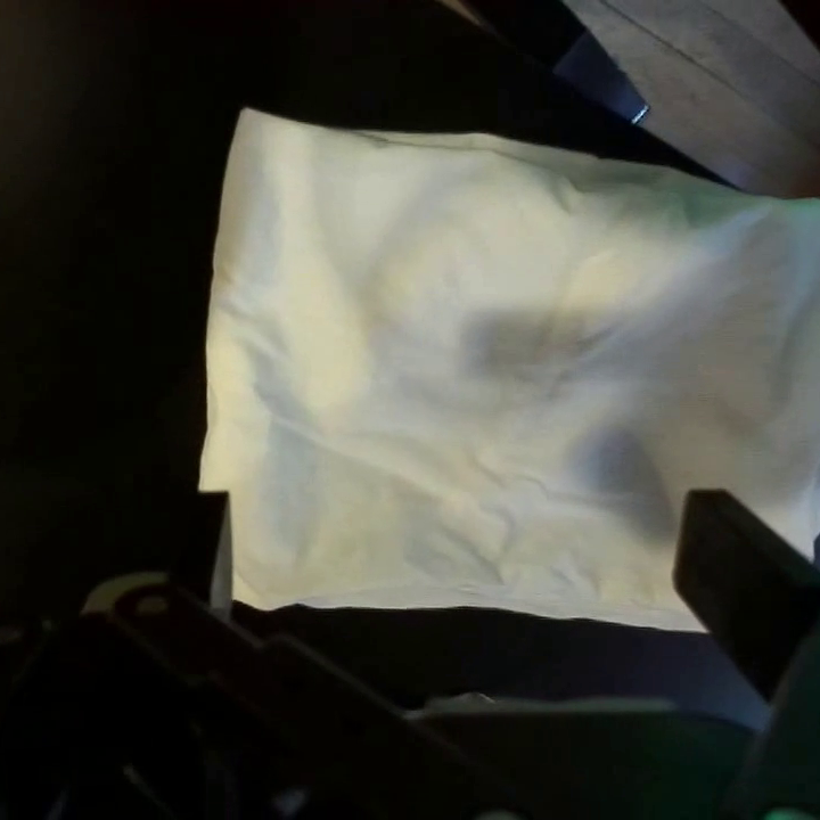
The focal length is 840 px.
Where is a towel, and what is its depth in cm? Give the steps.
Location: (535, 377)
Opposite edges: (537, 615), (585, 154)
Apparent span = sqrt((585 - 537)^2 + (615 - 154)^2) = 463 px
Physical span ≈ 25.5 cm
Distance = focal length * physical span / apparent span = 840 * 25.5 / 463 = 46.3 cm
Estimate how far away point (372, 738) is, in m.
0.08
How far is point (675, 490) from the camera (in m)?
0.45
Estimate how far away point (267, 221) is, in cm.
39.9
